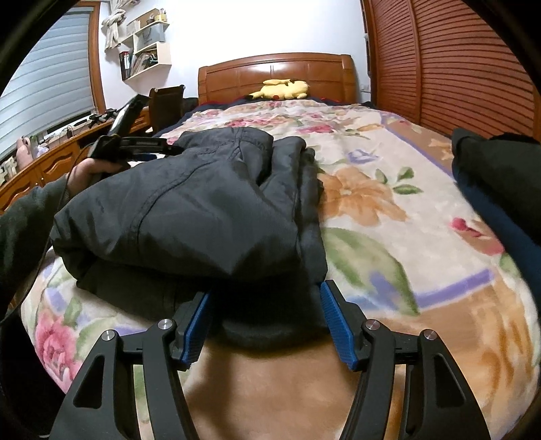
**Question:** Can you measure the dark grey padded jacket near (x=202, y=210) to the wooden headboard near (x=277, y=72)? Answer in a sentence.
**Answer:** It's about 1.86 metres.

**Question:** Which object lies further away from the lens, the dark grey padded jacket near (x=202, y=210) or the wooden headboard near (x=277, y=72)? Answer in a sentence.
**Answer:** The wooden headboard is further.

**Question:** Distance between the floral blanket near (x=372, y=202) and the yellow plush toy near (x=284, y=88) please
Tell me briefly.
**Answer:** ~1.54 metres

**Question:** If I'm looking through this camera, how far away is the surface at (x=171, y=198)? Answer in a sentence.
**Answer:** The depth is 0.10 metres.

